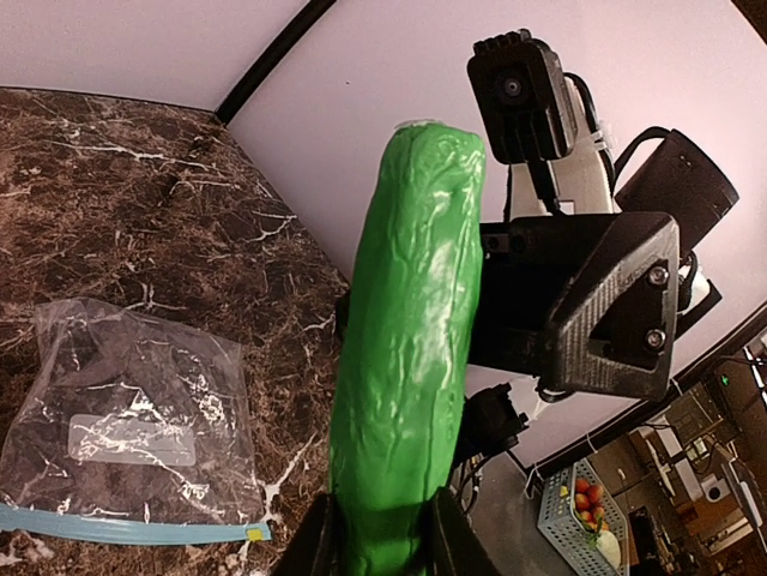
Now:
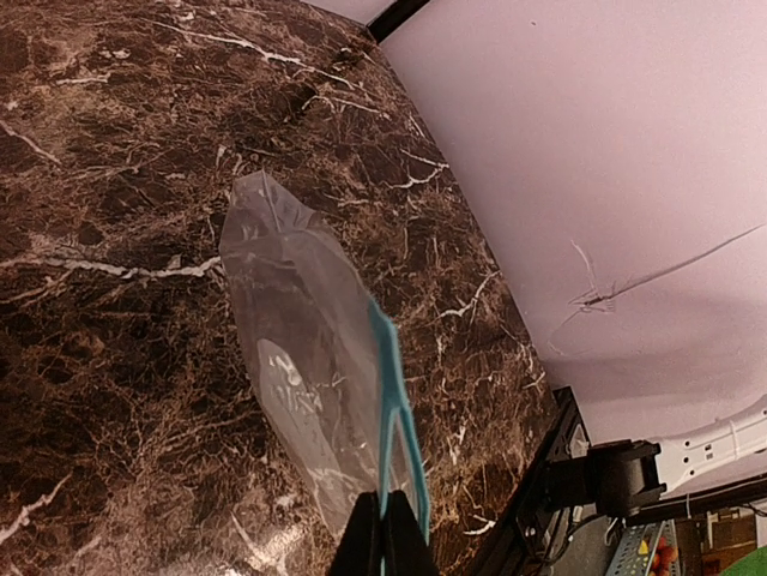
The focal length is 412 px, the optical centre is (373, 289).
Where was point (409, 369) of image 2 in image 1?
[284, 369]
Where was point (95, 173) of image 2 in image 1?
[36, 259]
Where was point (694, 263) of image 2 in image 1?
hidden
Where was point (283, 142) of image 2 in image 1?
[160, 221]
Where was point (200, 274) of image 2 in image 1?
[119, 318]
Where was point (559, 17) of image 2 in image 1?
[367, 73]
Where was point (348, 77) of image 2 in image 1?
[202, 161]
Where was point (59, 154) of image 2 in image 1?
[9, 248]
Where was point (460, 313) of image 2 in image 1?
[322, 326]
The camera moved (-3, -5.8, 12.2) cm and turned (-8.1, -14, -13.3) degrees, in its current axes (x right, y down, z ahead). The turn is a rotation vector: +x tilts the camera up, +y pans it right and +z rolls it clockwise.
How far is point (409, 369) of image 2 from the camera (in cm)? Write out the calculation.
Match in image 1: (284, 369)
Lens distortion: small
Corrected for the turn = (284, 369) rotated by (8.1, 14, 13.3) degrees = (377, 299)
Shift in y = 299 - 369 = -70 px
Pixels from centre = 299 - 289 = 10 px
Depth = (focal length * move down - pixels from centre * move ahead) / shift = (412 * (-5.8) - 10 * 12.2) / (-70) = (-2389.6 - 122) / (-70) = -2511.6 / (-70) = 35.9 cm
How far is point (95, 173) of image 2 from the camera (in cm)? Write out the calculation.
Match in image 1: (36, 259)
Lens distortion: too large to triangulate
Estimated depth: about 21.9 cm
